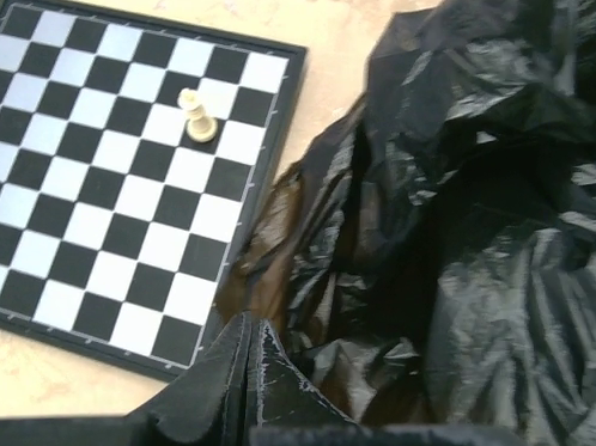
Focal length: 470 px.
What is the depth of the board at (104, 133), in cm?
43.3
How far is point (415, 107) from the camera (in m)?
0.134
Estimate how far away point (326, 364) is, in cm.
14.3
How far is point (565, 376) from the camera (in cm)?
12.4
